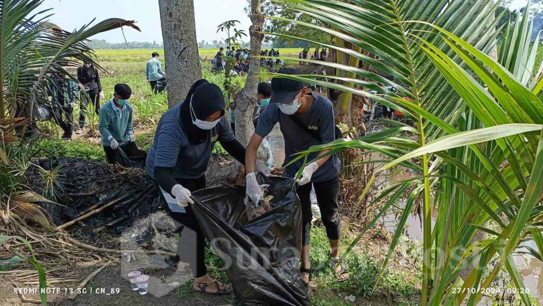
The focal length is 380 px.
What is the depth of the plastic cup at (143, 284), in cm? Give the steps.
Edge pixels: (142, 274), (142, 295)
Real size: about 14.4 cm
Apparent size = 295 - 274 = 21 px
Depth = focal length * real size / apparent size = 380 * 14.4 / 21 = 260.6 cm
